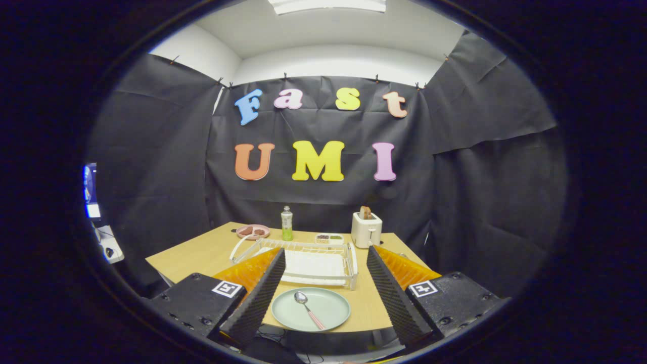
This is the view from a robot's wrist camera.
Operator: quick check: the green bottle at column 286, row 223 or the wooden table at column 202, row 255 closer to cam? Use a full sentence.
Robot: Of the green bottle at column 286, row 223 and the wooden table at column 202, row 255, the camera is closer to the wooden table.
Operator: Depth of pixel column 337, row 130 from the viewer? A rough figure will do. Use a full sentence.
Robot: Pixel column 337, row 130 has a depth from the camera of 1114 mm.
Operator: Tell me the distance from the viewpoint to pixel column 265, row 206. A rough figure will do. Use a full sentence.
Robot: Pixel column 265, row 206 appears at a camera distance of 1104 mm.
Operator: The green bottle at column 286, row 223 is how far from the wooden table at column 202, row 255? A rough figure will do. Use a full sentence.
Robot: The Euclidean distance from the wooden table at column 202, row 255 to the green bottle at column 286, row 223 measures 499 mm.
